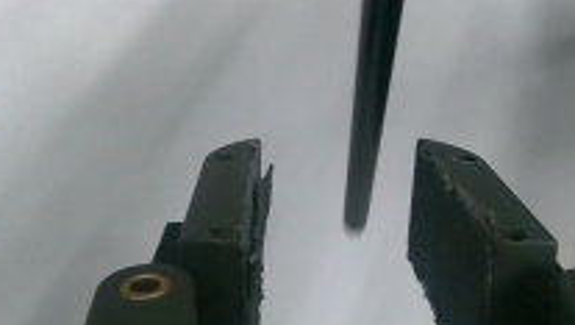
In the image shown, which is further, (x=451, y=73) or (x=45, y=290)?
(x=451, y=73)

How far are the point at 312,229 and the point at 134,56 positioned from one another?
0.302ft

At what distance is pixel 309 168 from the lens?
0.213 m

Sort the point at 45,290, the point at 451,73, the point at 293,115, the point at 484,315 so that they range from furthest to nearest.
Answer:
the point at 451,73 > the point at 293,115 > the point at 45,290 > the point at 484,315

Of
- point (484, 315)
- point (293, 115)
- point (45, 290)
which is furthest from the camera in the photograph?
point (293, 115)

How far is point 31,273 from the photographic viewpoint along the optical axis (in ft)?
0.579

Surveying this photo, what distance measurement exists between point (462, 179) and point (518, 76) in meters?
0.183

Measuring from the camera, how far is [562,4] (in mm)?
288

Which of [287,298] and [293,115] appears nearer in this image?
[287,298]

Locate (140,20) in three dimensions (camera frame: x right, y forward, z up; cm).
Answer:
(-5.7, 23.3, 5.5)

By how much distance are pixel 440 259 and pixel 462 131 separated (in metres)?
0.149

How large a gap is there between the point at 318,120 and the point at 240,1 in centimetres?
6.4

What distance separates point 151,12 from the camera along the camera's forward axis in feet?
0.774

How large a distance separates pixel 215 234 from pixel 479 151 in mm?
176

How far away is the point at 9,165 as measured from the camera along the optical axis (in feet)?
0.631

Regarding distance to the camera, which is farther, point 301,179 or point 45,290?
point 301,179

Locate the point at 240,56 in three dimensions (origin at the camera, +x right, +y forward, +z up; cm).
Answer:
(-1.8, 23.3, 4.1)

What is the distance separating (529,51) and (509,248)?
215mm

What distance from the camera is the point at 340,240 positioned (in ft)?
0.661

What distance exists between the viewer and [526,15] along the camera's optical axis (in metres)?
0.279

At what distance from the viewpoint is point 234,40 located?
0.777ft

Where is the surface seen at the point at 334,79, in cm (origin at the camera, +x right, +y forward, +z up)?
(1.8, 23.6, 3.3)

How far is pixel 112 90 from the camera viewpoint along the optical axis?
21.4 centimetres
